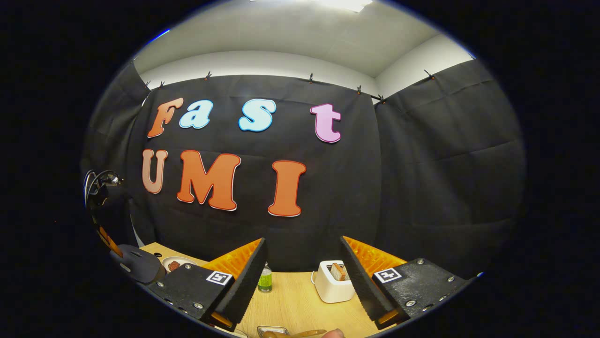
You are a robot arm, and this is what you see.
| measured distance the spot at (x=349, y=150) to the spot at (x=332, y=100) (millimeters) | 396 |
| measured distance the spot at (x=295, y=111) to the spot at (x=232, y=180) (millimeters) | 526 |
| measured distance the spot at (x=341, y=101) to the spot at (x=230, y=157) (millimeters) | 781 |
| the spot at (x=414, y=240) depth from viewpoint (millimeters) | 503 |
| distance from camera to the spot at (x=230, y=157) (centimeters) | 65.5 |
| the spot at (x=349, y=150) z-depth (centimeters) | 78.9 |
